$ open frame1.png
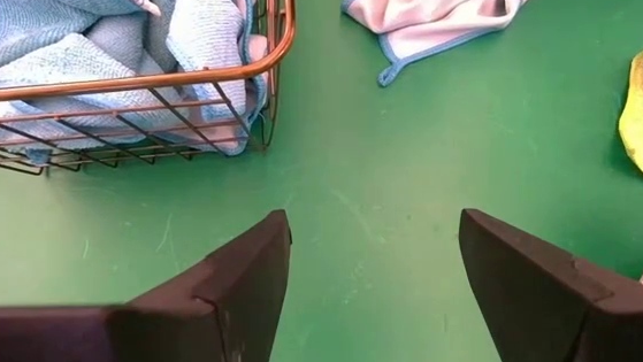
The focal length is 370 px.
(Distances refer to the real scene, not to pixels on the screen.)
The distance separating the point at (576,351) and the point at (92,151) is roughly 282 mm.
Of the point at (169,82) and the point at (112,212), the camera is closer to the point at (169,82).
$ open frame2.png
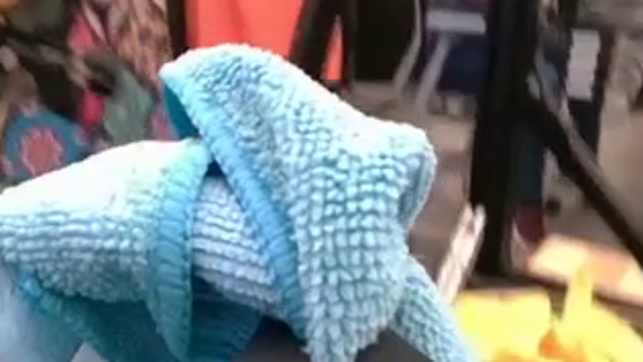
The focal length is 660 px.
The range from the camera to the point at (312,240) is 91 mm.
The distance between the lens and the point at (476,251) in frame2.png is 684 mm.
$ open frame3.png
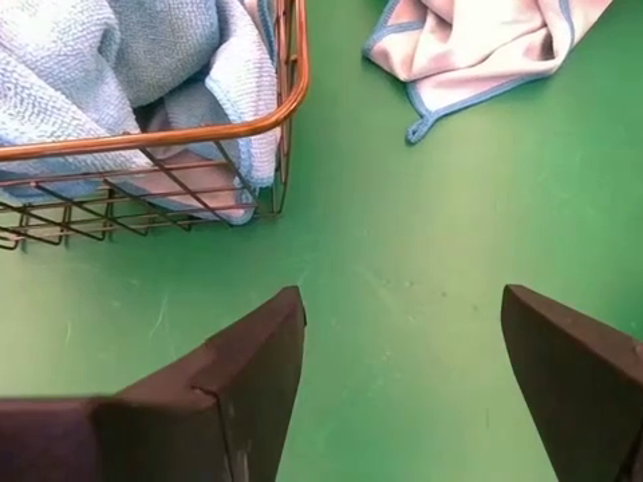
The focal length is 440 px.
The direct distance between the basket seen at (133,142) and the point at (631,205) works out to 268 mm.
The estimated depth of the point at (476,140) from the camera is 269 mm.
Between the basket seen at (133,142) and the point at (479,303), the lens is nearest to the basket seen at (133,142).
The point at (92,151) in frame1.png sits 256 mm from the camera.
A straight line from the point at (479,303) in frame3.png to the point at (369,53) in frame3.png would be 183 mm long.
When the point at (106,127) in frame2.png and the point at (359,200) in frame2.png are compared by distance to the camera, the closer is the point at (359,200) in frame2.png.
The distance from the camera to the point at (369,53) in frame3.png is 293 mm.
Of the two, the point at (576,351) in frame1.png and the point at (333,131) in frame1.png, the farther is the point at (333,131) in frame1.png.
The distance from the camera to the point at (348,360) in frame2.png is 84 mm.
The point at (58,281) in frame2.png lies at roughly 103 mm from the camera.
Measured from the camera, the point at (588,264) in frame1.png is 68 mm away.
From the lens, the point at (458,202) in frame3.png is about 256 mm away.
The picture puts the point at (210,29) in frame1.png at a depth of 183 mm.
